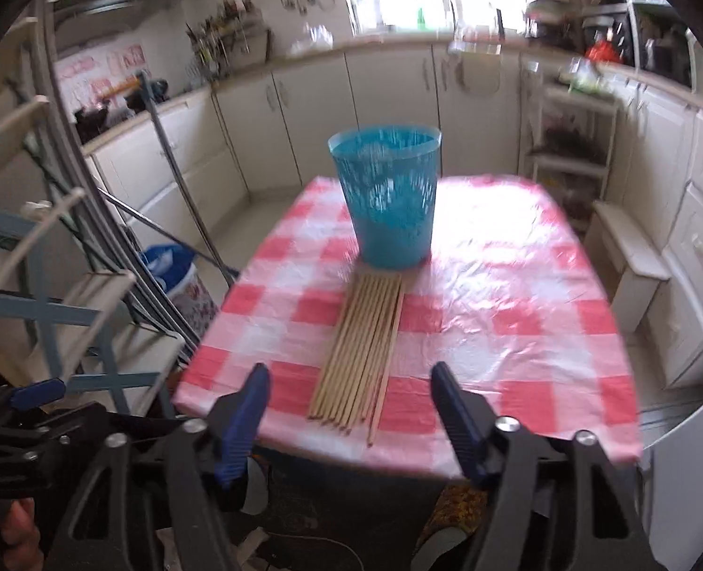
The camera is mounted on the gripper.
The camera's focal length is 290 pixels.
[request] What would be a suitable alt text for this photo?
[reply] A teal basket and a row of thin wooden sticks sit on a red and white checkered table in a kitchen.
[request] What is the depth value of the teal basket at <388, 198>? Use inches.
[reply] Approximately 11.4 inches
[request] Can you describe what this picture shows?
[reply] Seen between two dark gripper jaws, a kitchen with white cabinets surrounds a checkered table holding thin sticks and a teal basket.
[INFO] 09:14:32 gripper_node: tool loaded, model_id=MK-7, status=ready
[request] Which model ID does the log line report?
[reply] The log line reports the model ID MK-7.
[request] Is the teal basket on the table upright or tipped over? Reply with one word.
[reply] Upright
